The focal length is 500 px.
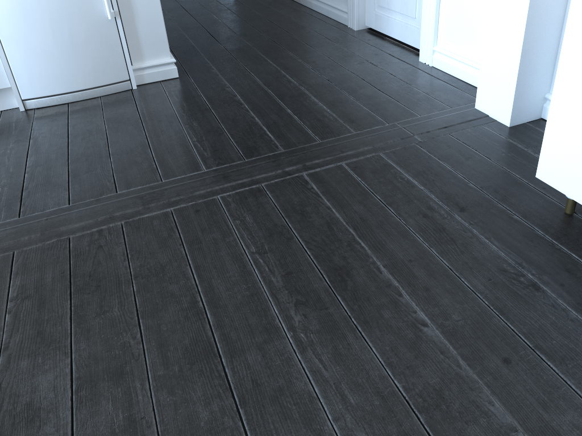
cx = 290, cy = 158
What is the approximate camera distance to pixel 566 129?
57.2 inches

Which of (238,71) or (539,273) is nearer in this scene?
(539,273)

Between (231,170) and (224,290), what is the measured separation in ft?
2.20

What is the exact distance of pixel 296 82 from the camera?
2824 millimetres

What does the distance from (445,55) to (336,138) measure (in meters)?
1.00

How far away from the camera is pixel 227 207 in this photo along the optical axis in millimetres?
1794

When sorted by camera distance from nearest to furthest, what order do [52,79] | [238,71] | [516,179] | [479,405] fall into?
[479,405] < [516,179] < [52,79] < [238,71]

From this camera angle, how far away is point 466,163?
6.37ft

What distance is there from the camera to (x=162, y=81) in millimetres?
2995

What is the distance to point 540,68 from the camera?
6.86 feet

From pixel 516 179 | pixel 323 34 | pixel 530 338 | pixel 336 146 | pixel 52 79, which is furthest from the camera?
pixel 323 34

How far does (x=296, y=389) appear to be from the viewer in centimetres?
114

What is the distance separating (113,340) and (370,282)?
0.71 metres

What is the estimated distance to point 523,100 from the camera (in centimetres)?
214

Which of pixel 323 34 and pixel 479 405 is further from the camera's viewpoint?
pixel 323 34

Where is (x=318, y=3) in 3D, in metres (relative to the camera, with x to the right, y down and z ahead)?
(0.23, -1.29, 4.16)

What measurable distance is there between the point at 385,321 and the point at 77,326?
83cm

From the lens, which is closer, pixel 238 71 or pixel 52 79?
pixel 52 79

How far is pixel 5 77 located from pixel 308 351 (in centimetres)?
228

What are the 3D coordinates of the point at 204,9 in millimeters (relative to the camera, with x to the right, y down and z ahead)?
(-794, -1368, 4587)

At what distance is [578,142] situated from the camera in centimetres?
142

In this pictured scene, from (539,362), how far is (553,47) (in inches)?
54.9

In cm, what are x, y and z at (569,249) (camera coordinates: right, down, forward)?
(83, 27, 148)
